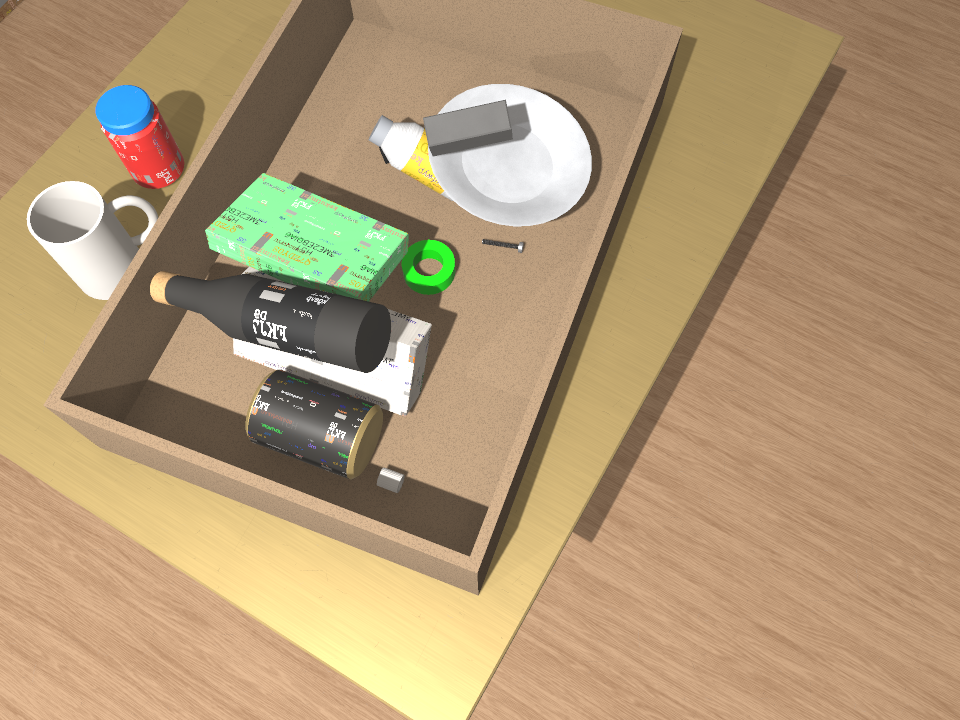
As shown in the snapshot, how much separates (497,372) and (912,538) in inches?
47.41

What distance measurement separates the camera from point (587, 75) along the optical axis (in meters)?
1.016

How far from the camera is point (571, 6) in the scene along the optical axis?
3.062 feet

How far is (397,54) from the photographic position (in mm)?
1056

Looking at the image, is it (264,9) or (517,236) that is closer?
(517,236)

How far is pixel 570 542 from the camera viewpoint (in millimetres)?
1708

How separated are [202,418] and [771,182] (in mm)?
1570

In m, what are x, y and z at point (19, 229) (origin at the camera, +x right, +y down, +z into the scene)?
(-0.506, -0.143, 0.966)

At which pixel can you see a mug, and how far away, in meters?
(98, 247), 0.855 meters

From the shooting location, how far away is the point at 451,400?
2.888ft

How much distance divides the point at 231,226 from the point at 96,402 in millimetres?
206

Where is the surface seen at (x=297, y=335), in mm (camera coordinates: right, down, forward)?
(-154, -21, 743)

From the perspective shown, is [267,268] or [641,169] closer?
[267,268]

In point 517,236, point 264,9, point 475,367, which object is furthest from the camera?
point 264,9

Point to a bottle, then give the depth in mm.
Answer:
[285, 317], 745 mm

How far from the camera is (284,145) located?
1.005 meters

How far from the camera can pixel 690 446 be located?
5.851 feet

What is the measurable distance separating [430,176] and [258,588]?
44.8 centimetres

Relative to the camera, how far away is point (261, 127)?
3.098 ft
